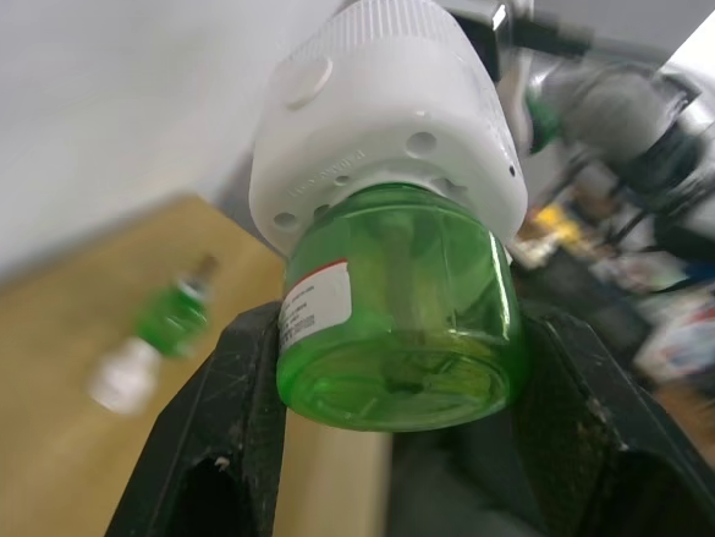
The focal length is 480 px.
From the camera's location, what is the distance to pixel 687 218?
0.292m

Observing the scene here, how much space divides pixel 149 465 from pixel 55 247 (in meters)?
0.321

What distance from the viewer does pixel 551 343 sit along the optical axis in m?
0.071

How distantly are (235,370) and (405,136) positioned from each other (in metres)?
0.048

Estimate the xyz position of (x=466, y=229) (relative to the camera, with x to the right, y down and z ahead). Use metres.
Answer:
(0.018, -0.006, 0.080)

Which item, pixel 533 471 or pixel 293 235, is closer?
pixel 533 471

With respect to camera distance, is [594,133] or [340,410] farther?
[594,133]

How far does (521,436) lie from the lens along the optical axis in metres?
0.078

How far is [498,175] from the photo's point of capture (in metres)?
0.092

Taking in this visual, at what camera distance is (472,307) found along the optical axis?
0.071 metres

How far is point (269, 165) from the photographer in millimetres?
91

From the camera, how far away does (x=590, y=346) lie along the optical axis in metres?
0.070

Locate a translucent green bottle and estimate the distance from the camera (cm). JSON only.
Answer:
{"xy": [394, 317], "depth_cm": 6.7}

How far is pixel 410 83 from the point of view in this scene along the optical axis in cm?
8.6

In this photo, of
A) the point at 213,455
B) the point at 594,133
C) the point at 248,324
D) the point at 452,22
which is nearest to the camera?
the point at 213,455

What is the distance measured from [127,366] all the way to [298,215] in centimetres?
23.8

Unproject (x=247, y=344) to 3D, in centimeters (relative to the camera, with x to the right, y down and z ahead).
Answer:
(-1.7, 1.2, 7.4)
